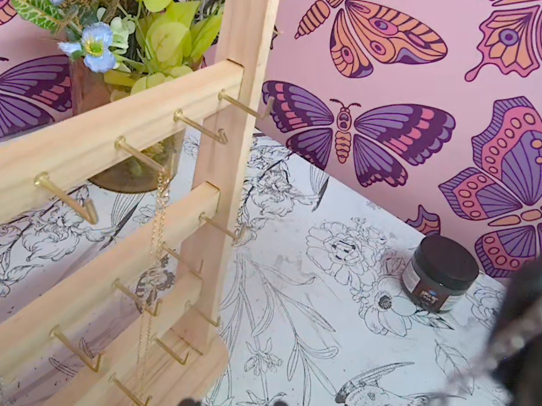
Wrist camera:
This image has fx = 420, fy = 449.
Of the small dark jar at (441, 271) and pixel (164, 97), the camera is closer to pixel (164, 97).
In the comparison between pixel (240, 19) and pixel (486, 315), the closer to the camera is pixel (240, 19).
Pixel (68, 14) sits 377 millimeters from the camera.
